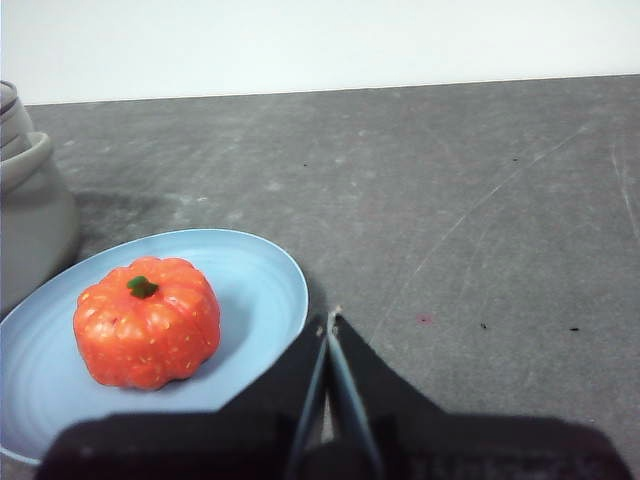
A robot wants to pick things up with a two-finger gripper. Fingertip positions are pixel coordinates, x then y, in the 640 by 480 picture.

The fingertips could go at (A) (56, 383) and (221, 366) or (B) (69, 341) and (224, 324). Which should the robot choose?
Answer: B

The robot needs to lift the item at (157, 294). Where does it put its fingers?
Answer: [[67, 356], [221, 288]]

